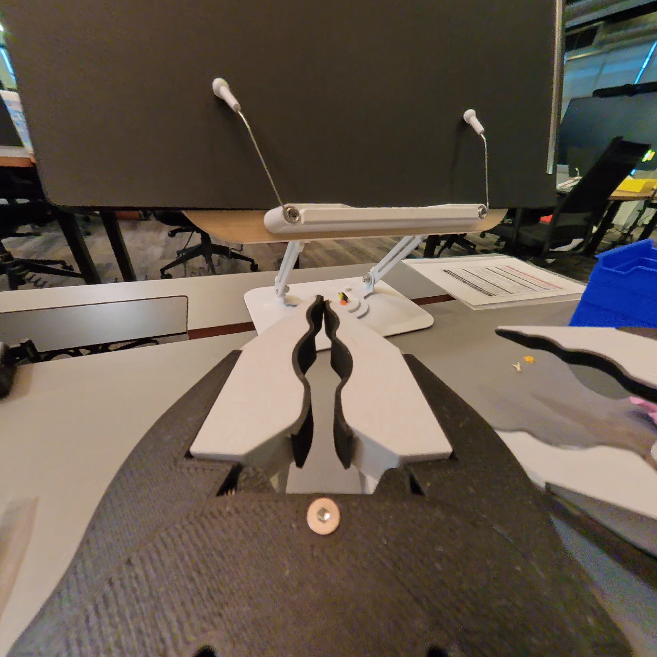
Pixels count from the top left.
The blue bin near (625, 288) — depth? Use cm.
About 29.0 cm from the camera.

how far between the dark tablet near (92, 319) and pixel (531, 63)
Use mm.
Roughly 545 mm.

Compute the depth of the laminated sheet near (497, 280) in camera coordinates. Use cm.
Roughly 50.5 cm.

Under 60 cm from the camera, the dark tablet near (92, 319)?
Yes

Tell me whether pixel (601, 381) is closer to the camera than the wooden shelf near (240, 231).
No

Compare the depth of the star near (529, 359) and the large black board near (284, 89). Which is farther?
The farther one is the star.

